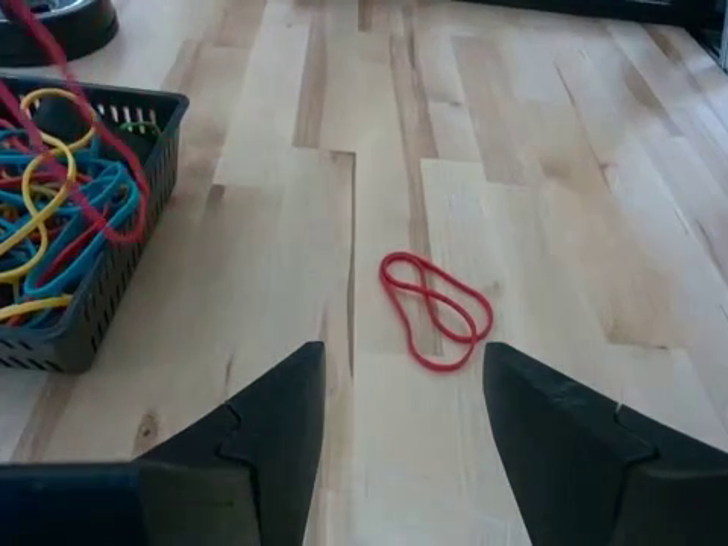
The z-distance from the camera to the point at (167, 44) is forty centimetres.
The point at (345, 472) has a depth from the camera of twenty centimetres.
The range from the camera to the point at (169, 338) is twenty-three centimetres.
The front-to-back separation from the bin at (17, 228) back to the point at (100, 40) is nineteen centimetres.
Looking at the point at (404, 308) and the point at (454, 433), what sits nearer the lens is the point at (454, 433).
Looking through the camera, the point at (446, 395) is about twenty-two centimetres away.
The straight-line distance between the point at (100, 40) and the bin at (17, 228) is twenty-six centimetres.
